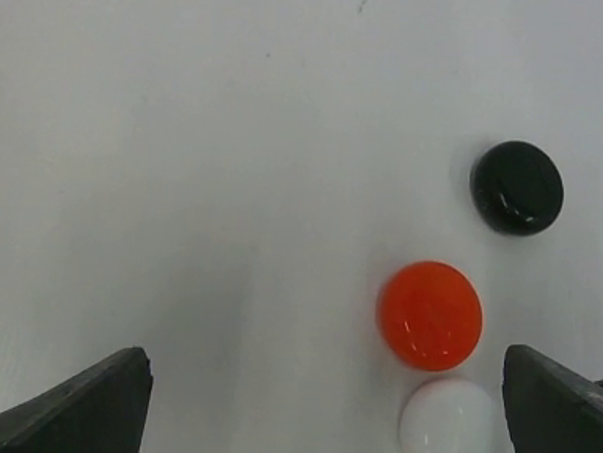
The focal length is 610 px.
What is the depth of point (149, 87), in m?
0.256
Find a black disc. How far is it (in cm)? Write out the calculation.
Position in the image: (517, 187)
Opposite edges: (471, 188), (562, 188)
Size in pixels = 562 - 471 = 91 px
Actual size ≈ 4.8 cm
Distance = focal length · actual size / size in pixels = 610 · 4.8 / 91 = 32.2 cm
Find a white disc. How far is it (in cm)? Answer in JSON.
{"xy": [451, 419], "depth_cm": 27.4}
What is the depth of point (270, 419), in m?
0.247
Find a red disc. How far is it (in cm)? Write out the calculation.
Position in the image: (429, 313)
Opposite edges: (429, 261), (429, 370)
Size in pixels = 370 - 261 = 109 px
Actual size ≈ 4.8 cm
Distance = focal length · actual size / size in pixels = 610 · 4.8 / 109 = 26.9 cm
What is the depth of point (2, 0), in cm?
24.0
